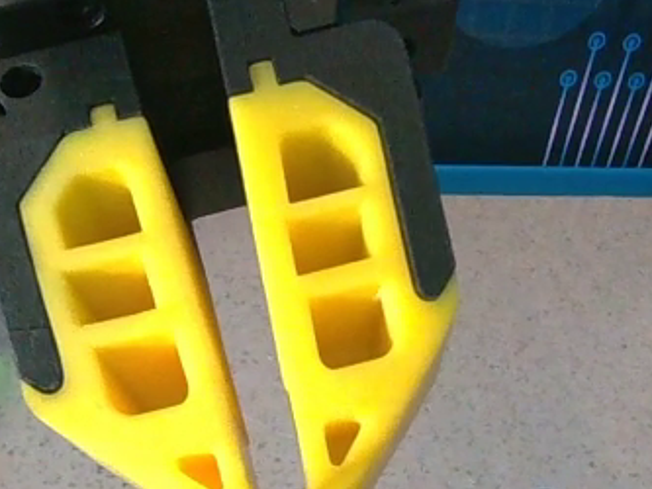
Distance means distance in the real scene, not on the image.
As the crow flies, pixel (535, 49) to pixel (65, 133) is twenty-eight inches.
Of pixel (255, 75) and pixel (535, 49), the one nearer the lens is pixel (255, 75).
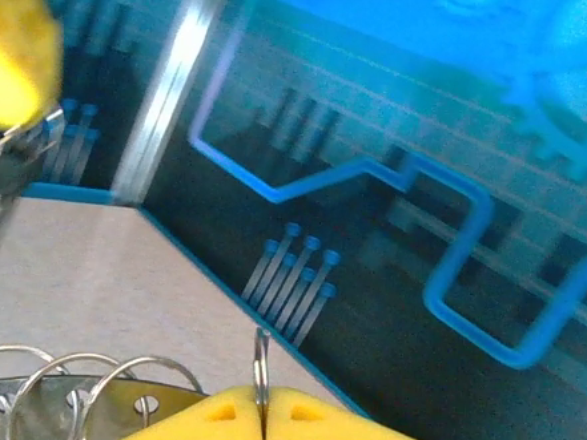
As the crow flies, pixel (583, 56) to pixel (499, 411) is fifteen inches.
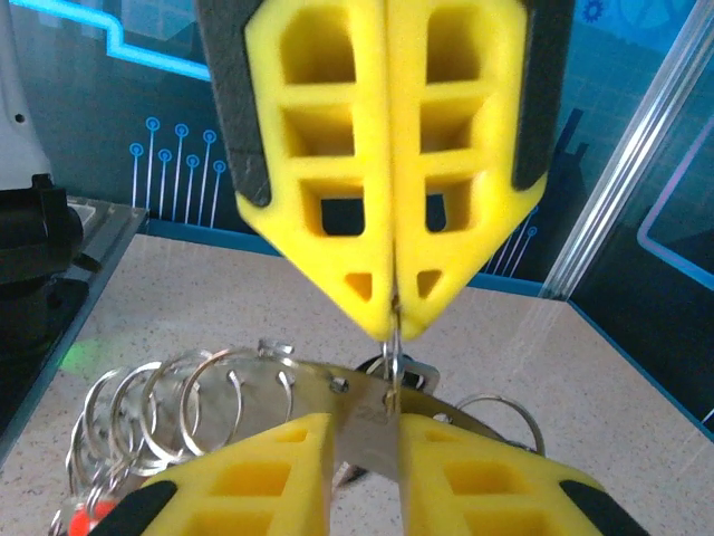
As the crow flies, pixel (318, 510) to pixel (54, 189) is twelve inches.
